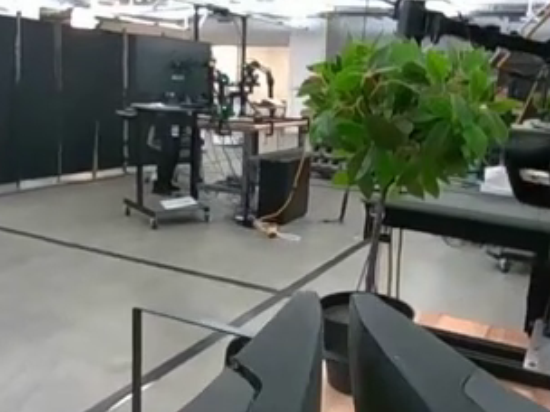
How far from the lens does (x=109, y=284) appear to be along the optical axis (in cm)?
309.1

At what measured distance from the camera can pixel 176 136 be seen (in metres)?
4.572

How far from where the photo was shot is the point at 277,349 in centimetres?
7.9

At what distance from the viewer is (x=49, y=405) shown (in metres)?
2.070

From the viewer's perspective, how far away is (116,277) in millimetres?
3200

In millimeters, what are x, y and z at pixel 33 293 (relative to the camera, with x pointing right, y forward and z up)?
(-1228, 2980, -447)

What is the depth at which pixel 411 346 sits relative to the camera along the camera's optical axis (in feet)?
0.264

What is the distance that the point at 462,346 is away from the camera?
2.365 feet

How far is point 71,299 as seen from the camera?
2.913m

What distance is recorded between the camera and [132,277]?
3.201 meters
